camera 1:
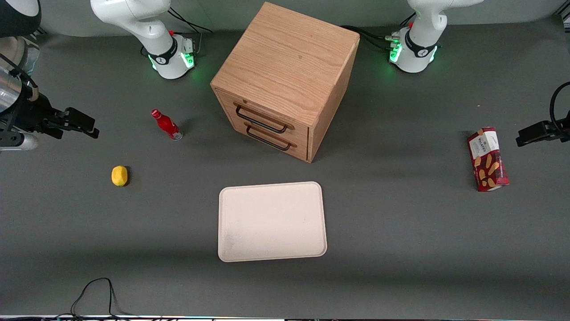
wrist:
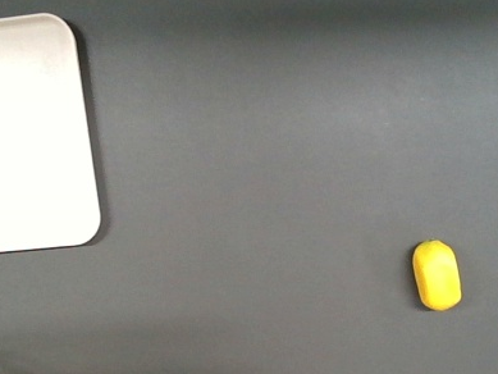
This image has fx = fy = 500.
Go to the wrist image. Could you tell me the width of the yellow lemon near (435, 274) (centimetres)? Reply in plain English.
Probably around 5 centimeters.

